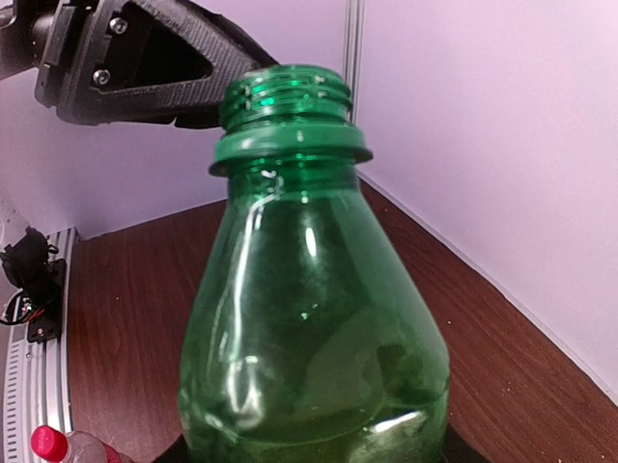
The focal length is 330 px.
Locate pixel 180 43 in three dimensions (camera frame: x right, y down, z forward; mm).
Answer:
(-51, -71, 105)

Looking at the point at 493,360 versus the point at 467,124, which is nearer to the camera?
the point at 493,360

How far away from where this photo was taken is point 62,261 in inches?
20.52

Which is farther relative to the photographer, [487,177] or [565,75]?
[487,177]

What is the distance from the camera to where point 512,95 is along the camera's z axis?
0.428m

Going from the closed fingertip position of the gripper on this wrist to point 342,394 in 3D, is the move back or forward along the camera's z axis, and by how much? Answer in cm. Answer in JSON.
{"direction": "back", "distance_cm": 4.8}

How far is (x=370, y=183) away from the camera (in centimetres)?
80.3

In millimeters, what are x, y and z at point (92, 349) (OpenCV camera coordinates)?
(-336, 183, 396)

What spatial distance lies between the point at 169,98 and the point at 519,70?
1.707ft

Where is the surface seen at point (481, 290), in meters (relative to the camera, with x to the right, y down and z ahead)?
(0.297, 0.109, 0.524)

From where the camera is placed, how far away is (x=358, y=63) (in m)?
0.733

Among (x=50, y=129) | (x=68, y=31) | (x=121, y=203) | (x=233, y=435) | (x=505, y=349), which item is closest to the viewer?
(x=233, y=435)

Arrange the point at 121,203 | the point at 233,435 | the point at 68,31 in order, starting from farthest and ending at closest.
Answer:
the point at 121,203, the point at 68,31, the point at 233,435

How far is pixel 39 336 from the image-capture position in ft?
1.258

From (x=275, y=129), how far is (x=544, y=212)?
53.4 cm

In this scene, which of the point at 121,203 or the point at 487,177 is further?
the point at 121,203

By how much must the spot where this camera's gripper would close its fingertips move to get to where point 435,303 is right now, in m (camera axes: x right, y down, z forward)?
(0.198, 0.066, 0.410)

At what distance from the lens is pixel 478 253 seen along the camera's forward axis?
1.886ft

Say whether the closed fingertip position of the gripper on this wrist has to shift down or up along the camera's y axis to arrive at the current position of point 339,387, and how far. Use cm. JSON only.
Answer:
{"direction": "up", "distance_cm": 3.1}

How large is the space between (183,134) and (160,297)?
35.4cm

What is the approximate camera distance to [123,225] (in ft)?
2.249

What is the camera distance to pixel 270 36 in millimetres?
617

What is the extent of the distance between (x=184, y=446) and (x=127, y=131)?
0.677 metres

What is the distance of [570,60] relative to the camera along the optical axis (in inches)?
12.66

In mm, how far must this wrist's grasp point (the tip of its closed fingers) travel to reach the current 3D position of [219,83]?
108

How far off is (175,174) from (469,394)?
703 mm

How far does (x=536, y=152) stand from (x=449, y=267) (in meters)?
0.259
